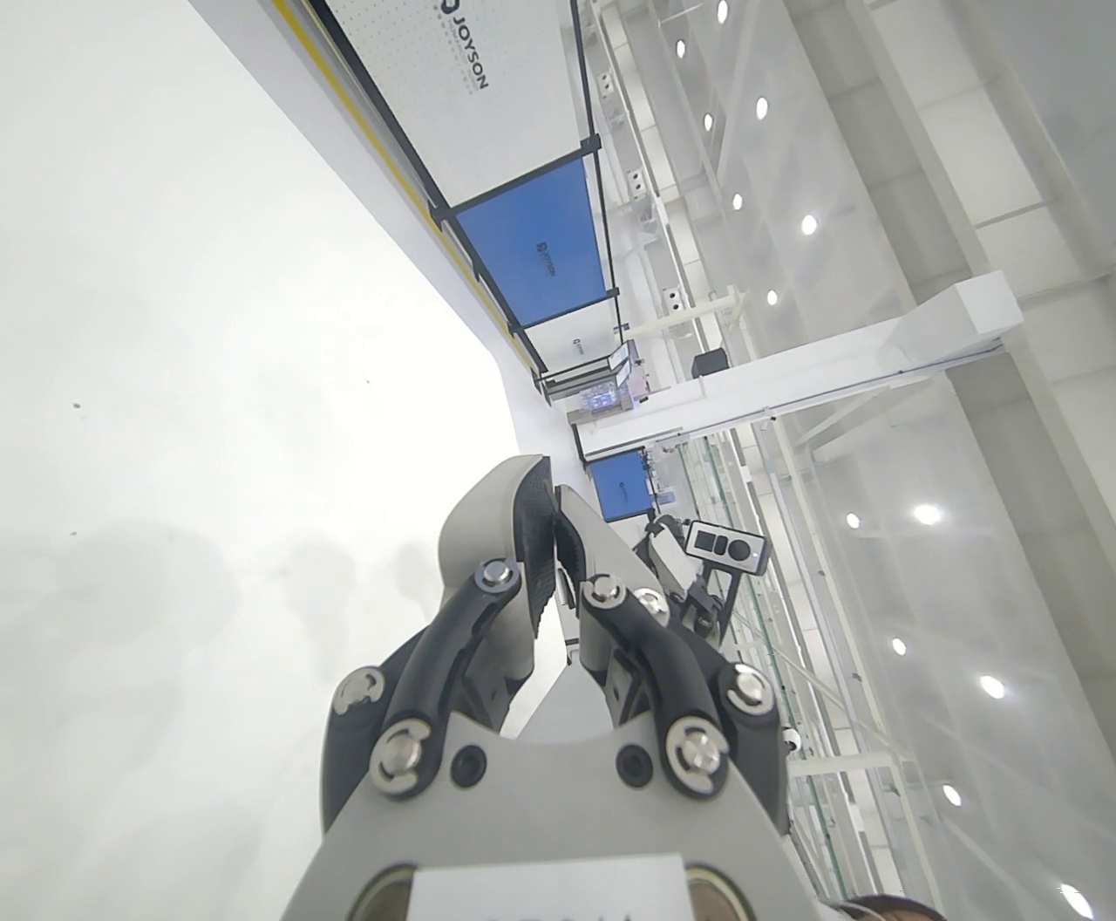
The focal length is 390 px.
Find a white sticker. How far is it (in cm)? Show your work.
Location: (617, 887)
Opposite edges: (412, 887), (686, 887)
Size in pixels = 686 − 412 = 274 px
Physical size ≈ 3.2 cm
Depth = focal length × physical size ÷ size in pixels = 390 × 3.2 ÷ 274 = 4.6 cm
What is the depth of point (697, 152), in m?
4.629
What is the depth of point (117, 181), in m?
0.181
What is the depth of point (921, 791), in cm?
349.1
